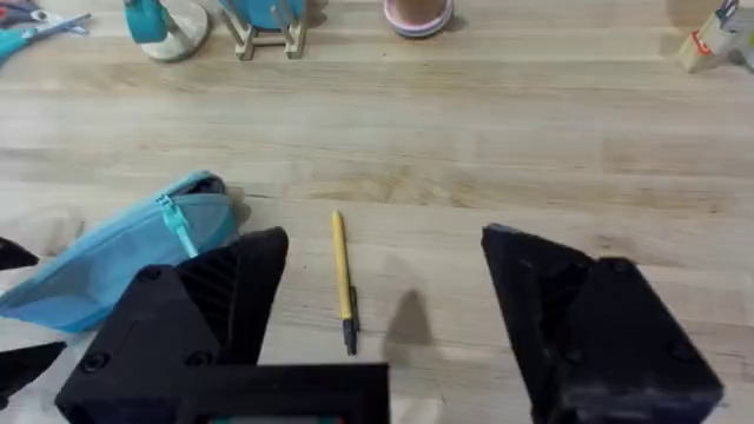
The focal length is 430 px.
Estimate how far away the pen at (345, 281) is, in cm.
43.0
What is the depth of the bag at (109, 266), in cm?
41.5
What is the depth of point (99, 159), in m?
0.54
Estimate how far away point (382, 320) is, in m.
0.41
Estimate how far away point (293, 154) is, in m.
0.50
